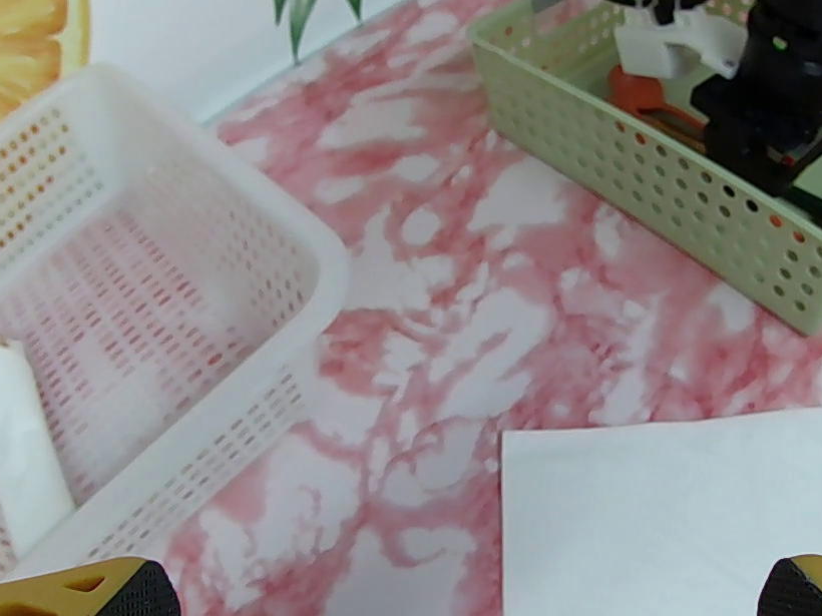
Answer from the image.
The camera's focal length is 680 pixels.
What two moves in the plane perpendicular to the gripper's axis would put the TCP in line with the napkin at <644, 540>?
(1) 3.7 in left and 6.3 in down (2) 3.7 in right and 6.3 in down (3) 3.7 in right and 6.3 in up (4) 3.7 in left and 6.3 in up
2
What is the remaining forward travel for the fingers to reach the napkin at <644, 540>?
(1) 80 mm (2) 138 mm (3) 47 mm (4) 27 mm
2
